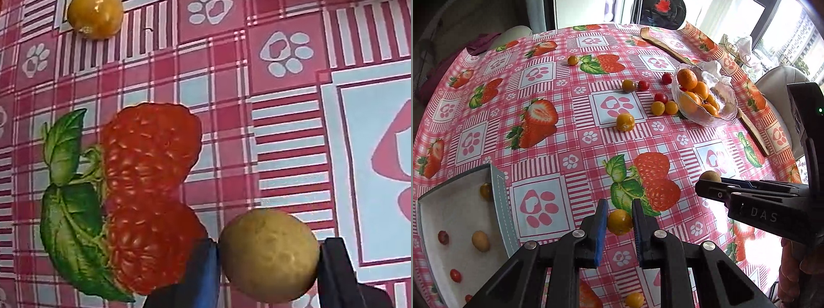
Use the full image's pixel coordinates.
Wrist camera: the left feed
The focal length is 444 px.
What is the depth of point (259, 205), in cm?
15.1
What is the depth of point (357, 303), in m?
0.090
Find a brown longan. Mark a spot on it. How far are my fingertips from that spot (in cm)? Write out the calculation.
Where the fingertips would meet: pixel (269, 263), depth ≈ 12.9 cm
Brown longan: pixel (269, 257), depth ≈ 10.7 cm
Ahead = object depth − fingertip depth = 10.7 − 12.9 = -2.2 cm
Right of the fingertips ≈ 0.0 cm
Down from the fingertips ≈ -0.8 cm
Total distance = √(ahead² + right² + down²) = √((-2.2)² + 0.0² + (-0.8)²) = 2.3 cm
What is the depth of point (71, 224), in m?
0.173
